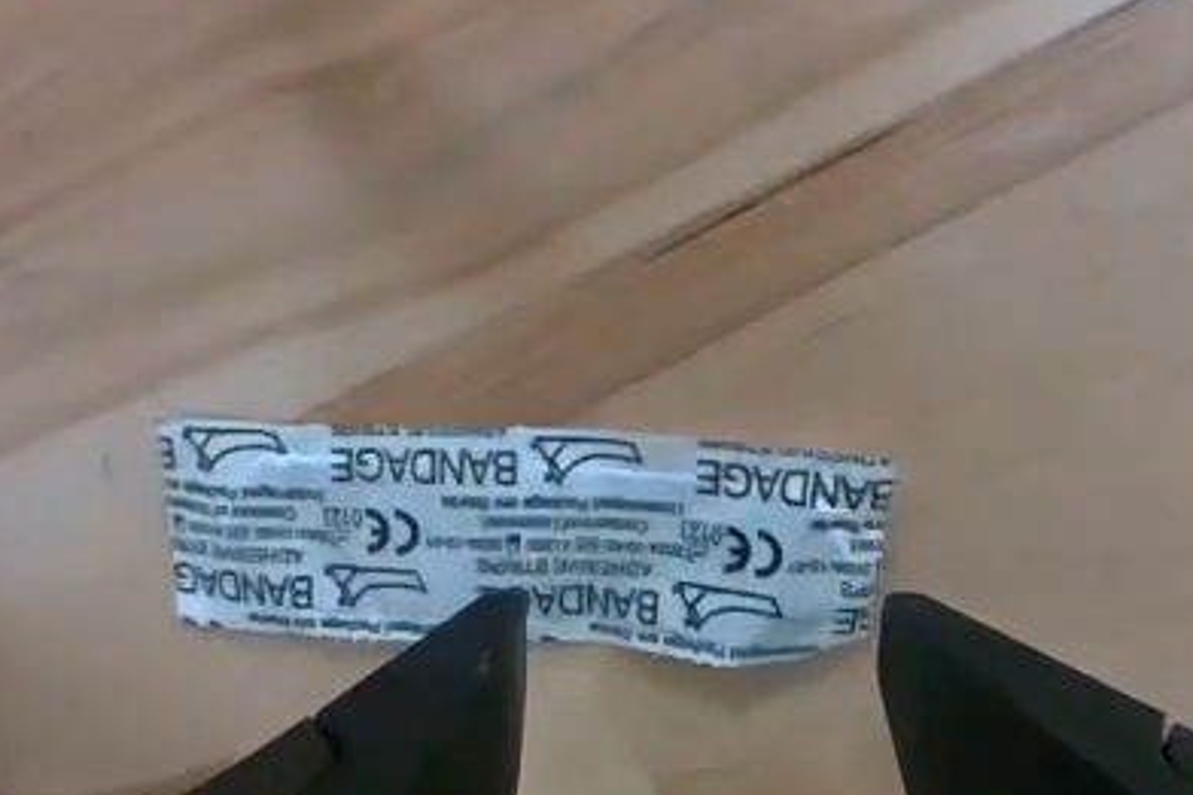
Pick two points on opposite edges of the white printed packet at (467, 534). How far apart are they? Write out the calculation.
Physical size: about 8.9 cm
Edge pixels: (168, 512), (882, 565)
Size in pixels = sqrt((882 - 168)^2 + (565 - 512)^2) = 716 px
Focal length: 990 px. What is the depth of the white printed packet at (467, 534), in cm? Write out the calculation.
Depth = focal length * physical size / size in pixels = 990 * 8.9 / 716 = 12.3 cm
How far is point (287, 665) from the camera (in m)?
0.131
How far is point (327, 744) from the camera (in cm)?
6.8
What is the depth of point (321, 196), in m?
0.112
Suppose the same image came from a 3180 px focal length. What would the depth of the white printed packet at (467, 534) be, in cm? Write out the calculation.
Depth = focal length * physical size / size in pixels = 3180 * 8.9 / 716 = 39.5 cm
